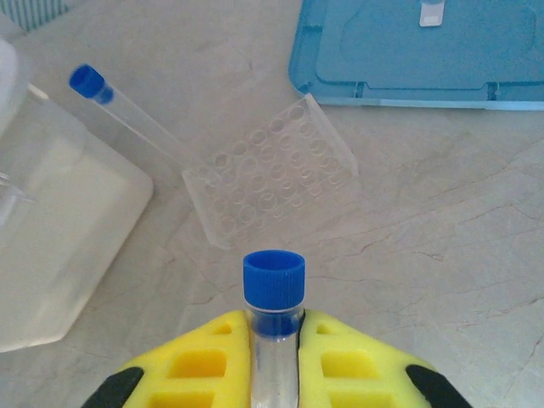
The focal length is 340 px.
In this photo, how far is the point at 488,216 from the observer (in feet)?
0.801

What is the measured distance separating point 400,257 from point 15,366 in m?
0.384

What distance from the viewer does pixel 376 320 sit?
0.246 metres

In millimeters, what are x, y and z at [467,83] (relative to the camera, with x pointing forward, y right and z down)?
(273, 165, -100)

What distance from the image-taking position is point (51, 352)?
32.6 cm

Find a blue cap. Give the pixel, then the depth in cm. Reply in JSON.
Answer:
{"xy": [274, 285], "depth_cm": 7.9}

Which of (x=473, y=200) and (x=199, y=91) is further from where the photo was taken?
(x=199, y=91)

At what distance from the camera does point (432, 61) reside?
0.946ft

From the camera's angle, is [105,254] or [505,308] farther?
[105,254]

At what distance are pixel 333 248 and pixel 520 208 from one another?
0.137m

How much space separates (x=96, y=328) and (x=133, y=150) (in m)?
0.187

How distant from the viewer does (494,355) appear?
0.219 metres

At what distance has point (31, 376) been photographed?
1.064 feet

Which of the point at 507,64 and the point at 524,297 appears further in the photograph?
the point at 507,64

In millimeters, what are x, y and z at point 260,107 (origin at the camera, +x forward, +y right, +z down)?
(336, -7, -98)

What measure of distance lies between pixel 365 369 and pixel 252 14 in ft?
1.316

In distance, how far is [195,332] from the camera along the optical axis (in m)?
0.078

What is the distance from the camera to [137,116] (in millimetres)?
214

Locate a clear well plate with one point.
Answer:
(272, 174)
